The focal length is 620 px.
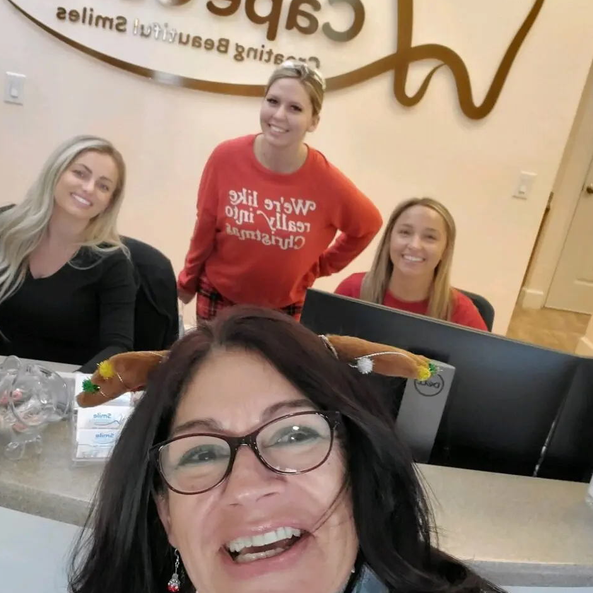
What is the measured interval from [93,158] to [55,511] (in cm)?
114

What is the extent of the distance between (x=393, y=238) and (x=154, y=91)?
1.71 meters

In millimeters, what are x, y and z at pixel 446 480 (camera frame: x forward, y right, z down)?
(1157, 282, 345)

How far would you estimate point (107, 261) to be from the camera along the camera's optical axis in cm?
174

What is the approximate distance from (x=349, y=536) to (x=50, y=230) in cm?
140

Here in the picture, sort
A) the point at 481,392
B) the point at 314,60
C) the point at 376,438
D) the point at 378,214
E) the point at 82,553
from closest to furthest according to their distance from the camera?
the point at 376,438, the point at 82,553, the point at 481,392, the point at 378,214, the point at 314,60

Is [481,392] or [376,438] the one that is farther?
[481,392]

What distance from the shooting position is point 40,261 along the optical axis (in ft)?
5.84

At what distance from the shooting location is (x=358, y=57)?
2.93m

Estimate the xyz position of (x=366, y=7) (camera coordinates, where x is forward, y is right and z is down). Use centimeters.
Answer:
(286, 32, -133)

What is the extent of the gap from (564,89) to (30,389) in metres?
2.85

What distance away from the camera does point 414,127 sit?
3033mm

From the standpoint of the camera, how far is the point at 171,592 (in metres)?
0.87

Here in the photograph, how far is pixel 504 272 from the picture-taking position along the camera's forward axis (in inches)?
129

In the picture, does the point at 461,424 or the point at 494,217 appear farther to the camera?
the point at 494,217

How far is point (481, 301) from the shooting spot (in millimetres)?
2010

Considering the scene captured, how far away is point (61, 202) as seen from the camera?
1.79 metres

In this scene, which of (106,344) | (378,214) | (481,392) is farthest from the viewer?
(378,214)

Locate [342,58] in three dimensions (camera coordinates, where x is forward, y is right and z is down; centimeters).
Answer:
(293, 22, -112)

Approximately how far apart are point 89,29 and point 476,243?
2.17 metres

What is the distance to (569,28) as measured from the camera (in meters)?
2.90

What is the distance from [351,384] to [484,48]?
2.58m
